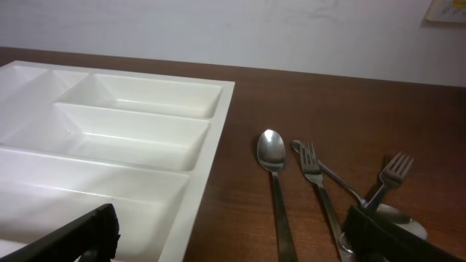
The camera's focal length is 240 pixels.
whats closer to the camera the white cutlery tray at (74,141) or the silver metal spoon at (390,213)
the silver metal spoon
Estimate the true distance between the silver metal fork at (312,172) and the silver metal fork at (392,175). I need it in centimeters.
11 cm
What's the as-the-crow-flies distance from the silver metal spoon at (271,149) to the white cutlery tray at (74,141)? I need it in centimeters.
30 cm
